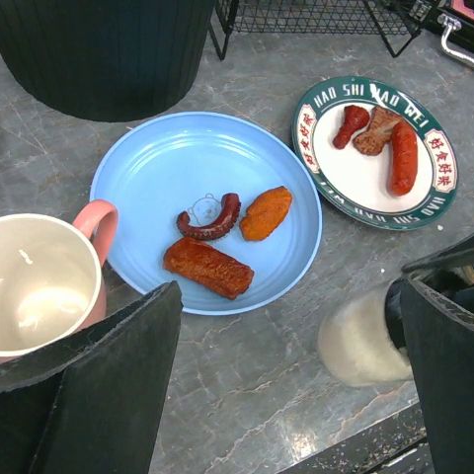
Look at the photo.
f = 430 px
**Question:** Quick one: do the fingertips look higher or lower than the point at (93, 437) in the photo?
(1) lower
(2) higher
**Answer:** 2

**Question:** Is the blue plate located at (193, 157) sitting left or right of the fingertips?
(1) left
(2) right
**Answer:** 1

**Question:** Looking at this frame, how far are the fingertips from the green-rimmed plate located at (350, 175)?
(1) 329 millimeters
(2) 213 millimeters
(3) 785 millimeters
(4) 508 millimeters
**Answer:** 1

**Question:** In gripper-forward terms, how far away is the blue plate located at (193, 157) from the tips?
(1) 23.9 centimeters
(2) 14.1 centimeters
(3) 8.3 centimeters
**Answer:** 1

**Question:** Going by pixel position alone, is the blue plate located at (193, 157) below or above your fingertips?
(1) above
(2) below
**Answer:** 1

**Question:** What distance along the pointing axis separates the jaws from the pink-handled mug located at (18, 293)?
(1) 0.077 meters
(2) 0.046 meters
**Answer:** 1

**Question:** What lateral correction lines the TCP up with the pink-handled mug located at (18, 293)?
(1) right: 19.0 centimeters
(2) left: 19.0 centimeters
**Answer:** 2

